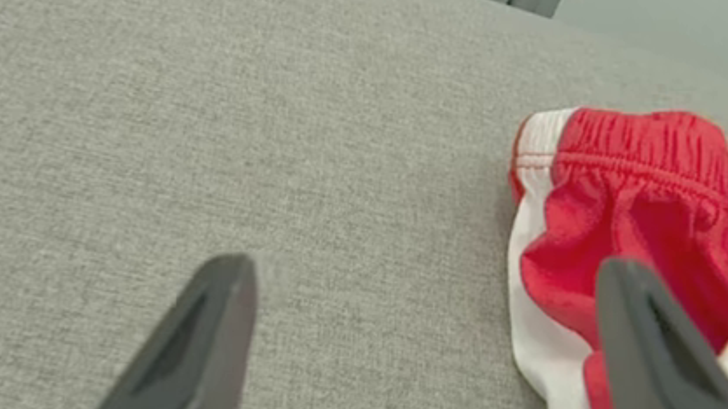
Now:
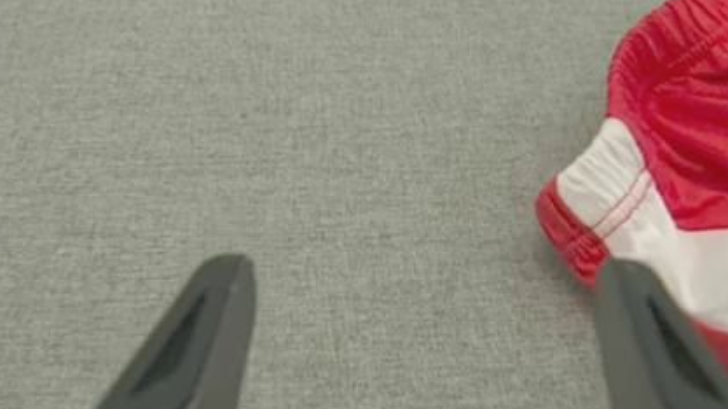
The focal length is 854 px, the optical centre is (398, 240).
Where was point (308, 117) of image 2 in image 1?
[308, 183]
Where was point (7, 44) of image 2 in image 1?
[35, 29]
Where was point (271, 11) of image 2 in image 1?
[295, 68]
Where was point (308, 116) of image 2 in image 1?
[308, 181]
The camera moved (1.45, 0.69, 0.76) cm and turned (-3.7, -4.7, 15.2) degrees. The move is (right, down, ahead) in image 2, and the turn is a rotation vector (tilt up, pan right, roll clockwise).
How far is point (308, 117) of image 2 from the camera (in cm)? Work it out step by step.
Same point in image 1: (308, 183)
Lens distortion: small
Without the rotation = (308, 183) rotated by (3.7, 4.7, -15.2) degrees = (358, 145)
Disparity in x = 358 − 308 = 50 px
Pixels from centre = 358 − 398 = -40 px
Depth = (focal length × move right − pixels from centre × move ahead) / disparity = (854 × 1.45 − (-40) × 0.76) / 50 = (1238.3 − (-30.4)) / 50 = 1268.7 / 50 = 25.4 cm
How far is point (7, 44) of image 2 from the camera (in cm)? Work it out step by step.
Same point in image 1: (35, 29)
Lens distortion: small
Without the rotation = (35, 29) rotated by (3.7, 4.7, -15.2) degrees = (62, 71)
Disparity in x = 62 − 7 = 55 px
Pixels from centre = 62 − 398 = -336 px
Depth = (focal length × move right − pixels from centre × move ahead) / disparity = (854 × 1.45 − (-336) × 0.76) / 55 = (1238.3 − (-255.36)) / 55 = 1493.66 / 55 = 27.2 cm
